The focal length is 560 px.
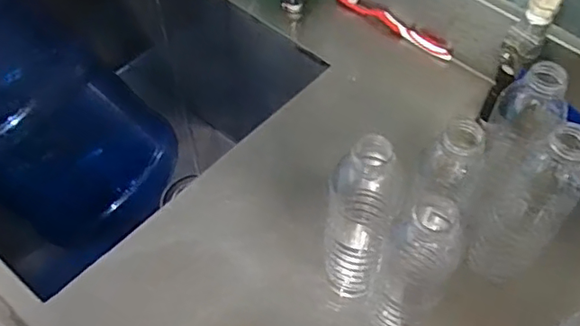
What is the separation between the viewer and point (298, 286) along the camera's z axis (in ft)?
1.86

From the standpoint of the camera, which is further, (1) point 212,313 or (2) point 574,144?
(1) point 212,313

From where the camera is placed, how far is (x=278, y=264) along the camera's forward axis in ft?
1.89

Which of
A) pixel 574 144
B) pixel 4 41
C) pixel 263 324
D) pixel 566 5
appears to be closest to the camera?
pixel 574 144

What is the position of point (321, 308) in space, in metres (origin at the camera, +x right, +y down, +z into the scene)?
(0.031, 0.145, 0.552)

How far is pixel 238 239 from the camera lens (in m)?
0.58

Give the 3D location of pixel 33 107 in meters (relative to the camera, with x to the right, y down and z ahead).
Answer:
(-0.322, -0.070, 0.734)

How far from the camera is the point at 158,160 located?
86.3 centimetres

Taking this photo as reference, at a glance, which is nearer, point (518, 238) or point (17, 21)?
point (518, 238)

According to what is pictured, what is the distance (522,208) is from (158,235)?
13.82 inches

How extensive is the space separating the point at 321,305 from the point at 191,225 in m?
0.16

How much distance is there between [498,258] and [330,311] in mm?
170

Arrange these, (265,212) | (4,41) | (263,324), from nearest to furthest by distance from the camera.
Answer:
(263,324), (265,212), (4,41)

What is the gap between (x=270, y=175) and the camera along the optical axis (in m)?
0.62

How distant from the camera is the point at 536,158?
0.42 meters

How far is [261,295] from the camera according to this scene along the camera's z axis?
0.56 meters

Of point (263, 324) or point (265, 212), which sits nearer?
point (263, 324)

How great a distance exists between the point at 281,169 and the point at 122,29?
0.60m

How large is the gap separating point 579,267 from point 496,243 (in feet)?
0.73

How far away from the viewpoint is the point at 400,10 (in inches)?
29.58

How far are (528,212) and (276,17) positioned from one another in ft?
1.65

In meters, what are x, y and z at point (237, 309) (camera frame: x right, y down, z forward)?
(-0.051, 0.143, 0.548)

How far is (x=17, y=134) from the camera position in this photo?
727mm
